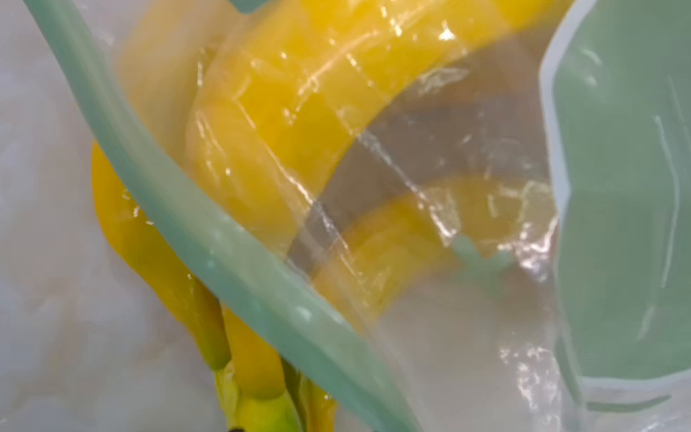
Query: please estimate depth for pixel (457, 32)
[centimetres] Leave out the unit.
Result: 9.6
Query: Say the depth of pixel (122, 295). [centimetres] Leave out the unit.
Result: 16.1
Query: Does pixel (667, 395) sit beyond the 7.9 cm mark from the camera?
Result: yes
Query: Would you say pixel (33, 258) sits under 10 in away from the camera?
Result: yes
